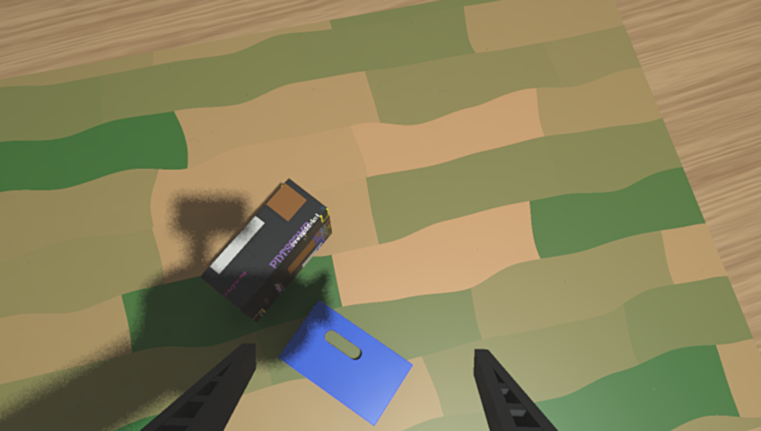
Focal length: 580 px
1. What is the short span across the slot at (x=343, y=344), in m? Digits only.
0.011
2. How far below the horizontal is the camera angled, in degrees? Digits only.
73
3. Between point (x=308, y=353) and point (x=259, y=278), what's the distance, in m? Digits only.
0.084
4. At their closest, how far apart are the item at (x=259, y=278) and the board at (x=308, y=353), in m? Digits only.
0.029
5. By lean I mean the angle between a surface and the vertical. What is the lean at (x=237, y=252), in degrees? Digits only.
90
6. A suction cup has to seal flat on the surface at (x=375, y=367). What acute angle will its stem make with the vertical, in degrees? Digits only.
0
